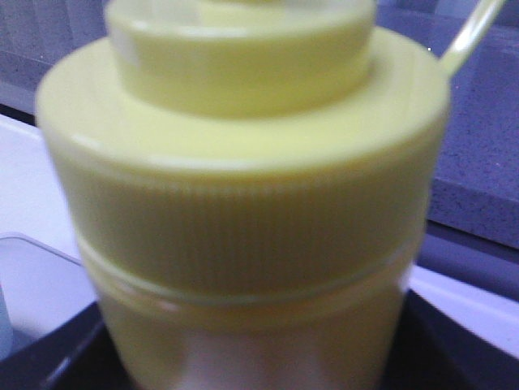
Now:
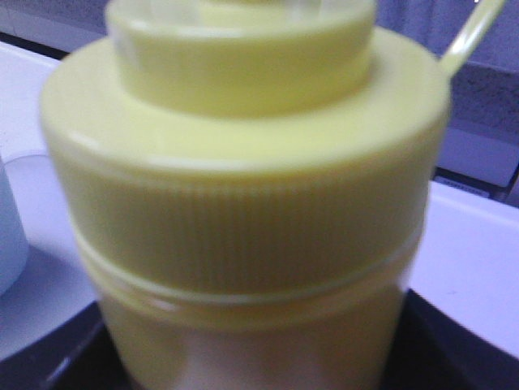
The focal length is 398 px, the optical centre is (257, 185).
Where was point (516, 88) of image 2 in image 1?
hidden
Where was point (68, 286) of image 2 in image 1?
hidden
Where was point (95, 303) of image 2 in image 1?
on the gripper
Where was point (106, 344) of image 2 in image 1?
on the gripper
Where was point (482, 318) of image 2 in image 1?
hidden
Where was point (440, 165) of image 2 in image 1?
hidden
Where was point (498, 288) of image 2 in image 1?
hidden
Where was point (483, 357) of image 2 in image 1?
on the gripper
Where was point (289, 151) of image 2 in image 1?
moved
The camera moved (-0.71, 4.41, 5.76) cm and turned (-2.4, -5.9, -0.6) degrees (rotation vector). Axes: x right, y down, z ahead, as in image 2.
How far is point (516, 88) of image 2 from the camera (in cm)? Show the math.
Same point in image 1: hidden, so can't triangulate
Estimated depth ≈ 24.2 cm
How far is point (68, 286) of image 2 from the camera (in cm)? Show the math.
Same point in image 1: hidden, so can't triangulate
Estimated depth ≈ 18.7 cm
